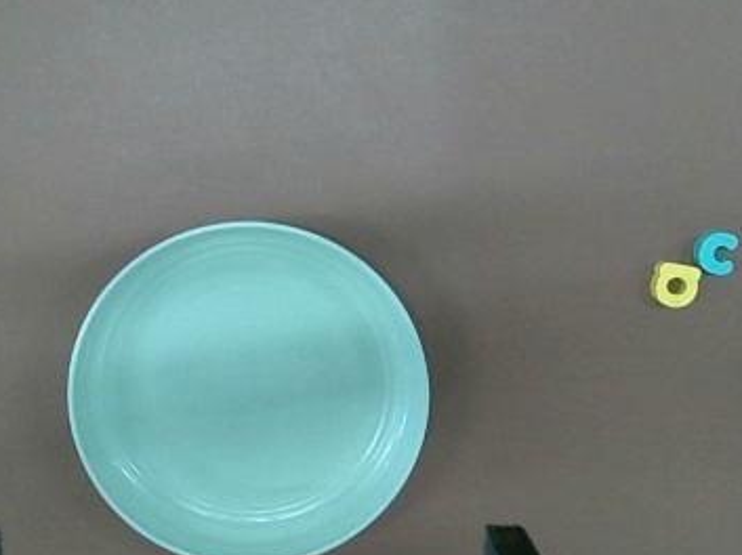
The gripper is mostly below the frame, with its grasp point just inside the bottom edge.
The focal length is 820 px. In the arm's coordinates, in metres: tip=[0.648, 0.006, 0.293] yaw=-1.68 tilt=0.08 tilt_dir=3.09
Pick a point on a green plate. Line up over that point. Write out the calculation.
Green plate: at (251, 396)
Spot straight below the gripper: (275, 262)
Offset right in the picture ~ -0.017 m
Offset up in the picture ~ -0.077 m
Picture right, in the arm's axes = (cos(yaw), sin(yaw)) = (cos(-1.68), sin(-1.68)) = (-0.109, -0.994)
Picture up, in the arm's axes = (-sin(yaw), cos(yaw)) = (0.994, -0.109)
Move = offset right * picture right + offset up * picture up = -0.017 * (-0.109, -0.994) + (-0.077) * (0.994, -0.109) = (-0.075, 0.025) m
Target = tip + move = (0.648, 0.006) + (-0.075, 0.025) = (0.573, 0.031) m
Length of the move = sqrt((-0.075)**2 + 0.025**2) = 0.079 m
Lined up before moving (within 0.02 m)? 0.079 >= 0.02, so no
